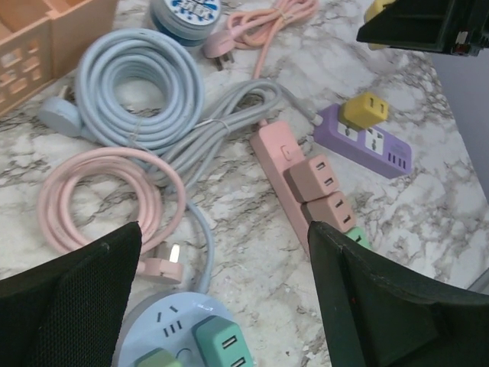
Q: sideways offset the purple power strip vs gripper
A: 7.2 inches to the right
Q: Say whether the yellow plug at (364, 110) is less than 5 inches from the pincer tips. True or false?
A: false
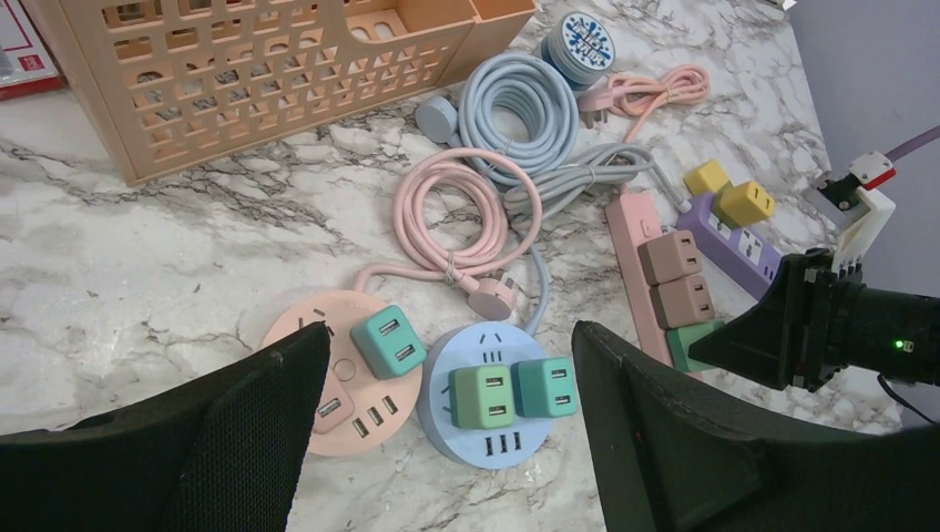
Q: sideways offset the plug at (386, 340) vs gripper
A: 1.7 inches to the left
Q: Say whether the pink round socket at (382, 398) is less than 5 inches from the pincer tips. True or false?
A: false
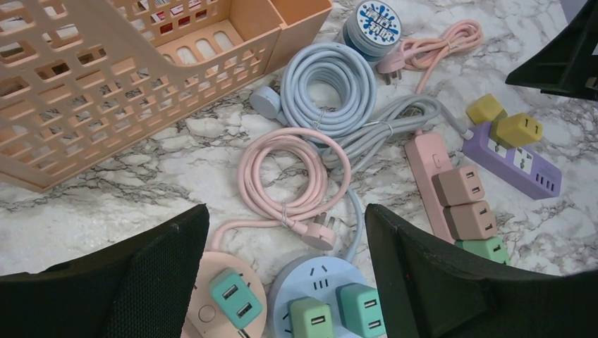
Q: sideways offset the purple power strip vs gripper
A: 12.3 inches to the right
Q: Say whether the yellow plug at (484, 110) is less than 10 inches from the pincer tips. True or false?
A: false
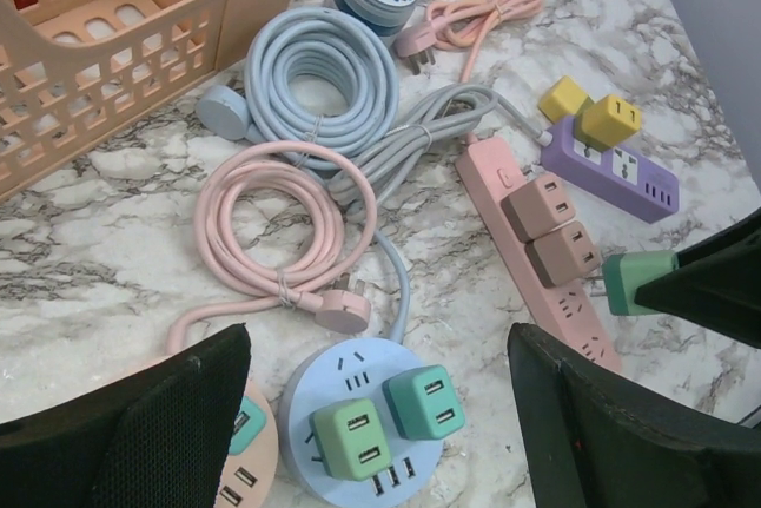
Q: sideways offset the teal plug at (429, 416) vs gripper
A: 0.9 inches to the right
Q: Say whether the green plug at (345, 423) is less than 3 inches from the pincer tips. True or false?
A: false
